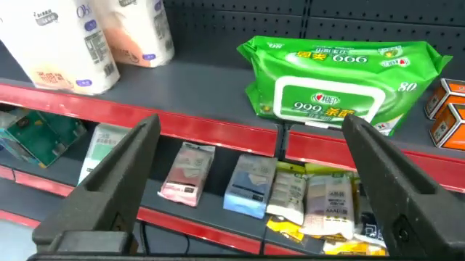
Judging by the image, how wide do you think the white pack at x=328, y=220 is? 0.112 m
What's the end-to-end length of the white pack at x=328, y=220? 0.165 m
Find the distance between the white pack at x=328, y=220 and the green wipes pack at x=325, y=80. 0.438 m
